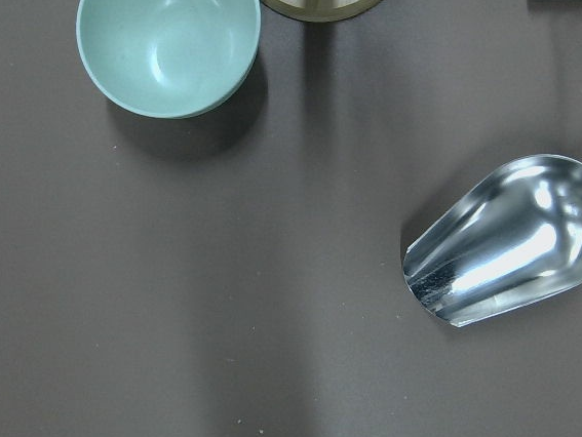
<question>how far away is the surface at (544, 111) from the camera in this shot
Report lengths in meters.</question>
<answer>approx. 0.371 meters</answer>
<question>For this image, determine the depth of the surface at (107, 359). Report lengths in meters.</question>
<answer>approx. 0.392 meters</answer>
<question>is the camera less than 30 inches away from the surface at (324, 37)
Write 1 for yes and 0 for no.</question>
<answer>1</answer>
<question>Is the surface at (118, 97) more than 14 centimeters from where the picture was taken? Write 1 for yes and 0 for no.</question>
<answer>1</answer>
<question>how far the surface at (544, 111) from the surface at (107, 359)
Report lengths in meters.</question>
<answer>approx. 0.404 meters</answer>
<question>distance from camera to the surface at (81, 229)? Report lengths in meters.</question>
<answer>approx. 0.398 meters</answer>
